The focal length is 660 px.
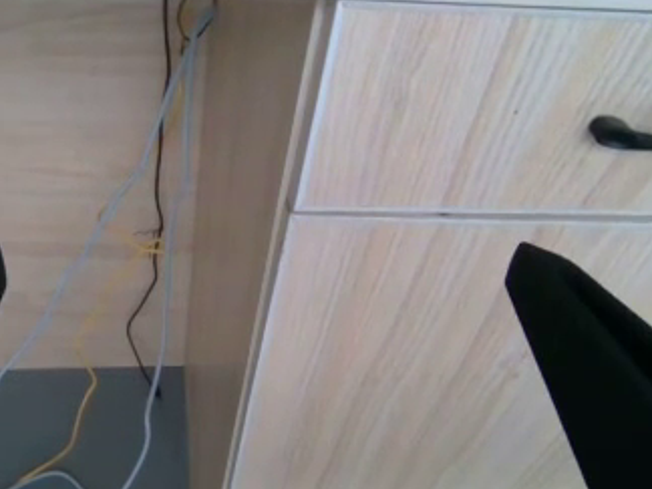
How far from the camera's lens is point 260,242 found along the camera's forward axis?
44.0 cm

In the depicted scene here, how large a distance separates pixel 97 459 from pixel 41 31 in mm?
680

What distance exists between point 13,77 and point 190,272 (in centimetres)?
39.2

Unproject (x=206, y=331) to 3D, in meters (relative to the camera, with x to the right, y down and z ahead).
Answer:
(-0.138, 0.102, 0.764)

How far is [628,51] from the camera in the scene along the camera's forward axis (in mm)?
367

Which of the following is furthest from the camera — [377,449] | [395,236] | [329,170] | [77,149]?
[77,149]

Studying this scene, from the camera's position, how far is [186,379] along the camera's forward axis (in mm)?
1131

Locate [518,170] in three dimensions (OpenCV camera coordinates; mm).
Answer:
(106, -40, 406)

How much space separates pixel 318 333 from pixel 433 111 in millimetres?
180

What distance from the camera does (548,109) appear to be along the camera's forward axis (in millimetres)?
381

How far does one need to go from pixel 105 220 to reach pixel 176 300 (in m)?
0.198

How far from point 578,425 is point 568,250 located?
1.194ft

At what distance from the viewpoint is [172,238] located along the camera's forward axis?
0.996m

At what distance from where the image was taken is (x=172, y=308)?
43.35 inches

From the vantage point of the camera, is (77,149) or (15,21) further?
(77,149)

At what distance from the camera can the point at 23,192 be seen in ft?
2.969

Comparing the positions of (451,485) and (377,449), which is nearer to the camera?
(377,449)

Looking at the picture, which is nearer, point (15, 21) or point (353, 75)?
point (353, 75)

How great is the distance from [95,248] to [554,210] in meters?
0.741

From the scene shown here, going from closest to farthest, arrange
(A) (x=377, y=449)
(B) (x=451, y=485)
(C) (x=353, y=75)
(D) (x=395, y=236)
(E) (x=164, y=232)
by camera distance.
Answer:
1. (C) (x=353, y=75)
2. (D) (x=395, y=236)
3. (A) (x=377, y=449)
4. (B) (x=451, y=485)
5. (E) (x=164, y=232)

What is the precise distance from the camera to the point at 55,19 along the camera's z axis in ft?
2.489

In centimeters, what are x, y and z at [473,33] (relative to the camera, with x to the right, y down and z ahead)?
(6.8, -9.8, 34.2)

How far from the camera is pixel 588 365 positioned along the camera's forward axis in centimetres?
11.3
